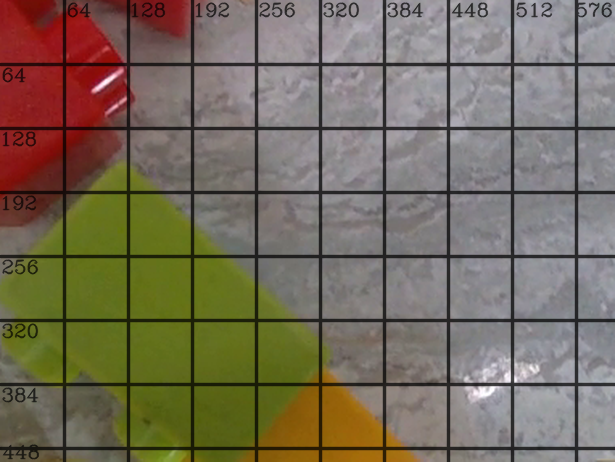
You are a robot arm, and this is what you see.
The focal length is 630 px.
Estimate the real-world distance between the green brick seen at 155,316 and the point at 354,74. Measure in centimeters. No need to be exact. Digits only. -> 6
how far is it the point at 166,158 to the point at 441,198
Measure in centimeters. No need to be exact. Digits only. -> 5
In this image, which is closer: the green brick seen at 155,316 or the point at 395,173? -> green brick seen at 155,316
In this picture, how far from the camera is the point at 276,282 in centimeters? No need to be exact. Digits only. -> 10
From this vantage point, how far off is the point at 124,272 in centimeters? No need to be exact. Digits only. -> 7
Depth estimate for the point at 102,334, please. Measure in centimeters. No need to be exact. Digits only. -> 7
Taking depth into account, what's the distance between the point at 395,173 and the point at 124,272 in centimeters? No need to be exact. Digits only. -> 5
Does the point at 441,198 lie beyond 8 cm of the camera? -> Yep
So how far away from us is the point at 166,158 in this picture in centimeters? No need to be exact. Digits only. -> 10
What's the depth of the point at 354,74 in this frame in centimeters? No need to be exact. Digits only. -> 10
